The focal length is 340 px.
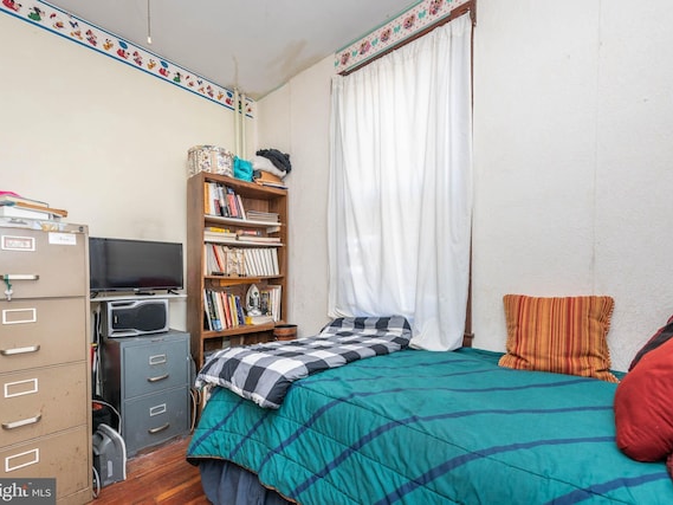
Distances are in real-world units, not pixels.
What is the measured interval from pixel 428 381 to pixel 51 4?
9.76 feet

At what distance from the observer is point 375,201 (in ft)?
7.29

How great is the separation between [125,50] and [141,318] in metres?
1.86

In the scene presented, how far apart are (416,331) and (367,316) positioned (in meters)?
0.38

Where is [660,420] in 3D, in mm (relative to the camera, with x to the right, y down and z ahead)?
(708, 366, 706)

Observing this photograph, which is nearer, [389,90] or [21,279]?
[21,279]

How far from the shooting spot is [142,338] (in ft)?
6.91

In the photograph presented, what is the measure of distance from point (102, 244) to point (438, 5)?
2439 millimetres

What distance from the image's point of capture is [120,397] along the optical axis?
1998 mm

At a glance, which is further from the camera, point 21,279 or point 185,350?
point 185,350

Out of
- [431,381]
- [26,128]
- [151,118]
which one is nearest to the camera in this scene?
[431,381]

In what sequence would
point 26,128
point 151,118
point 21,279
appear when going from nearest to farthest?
point 21,279 < point 26,128 < point 151,118

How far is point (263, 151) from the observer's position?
283 cm

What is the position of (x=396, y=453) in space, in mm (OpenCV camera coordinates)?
(173, 569, 953)

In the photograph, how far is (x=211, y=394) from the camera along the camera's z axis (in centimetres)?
164

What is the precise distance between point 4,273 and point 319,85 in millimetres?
2206

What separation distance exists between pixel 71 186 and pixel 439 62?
234cm

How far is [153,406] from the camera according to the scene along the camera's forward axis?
211 cm

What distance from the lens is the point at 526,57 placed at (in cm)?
162

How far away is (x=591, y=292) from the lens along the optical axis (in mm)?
1420

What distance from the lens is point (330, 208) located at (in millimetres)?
2458

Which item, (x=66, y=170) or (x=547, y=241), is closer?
(x=547, y=241)

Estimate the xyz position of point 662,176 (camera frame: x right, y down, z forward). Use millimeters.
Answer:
(1266, -293, 1254)
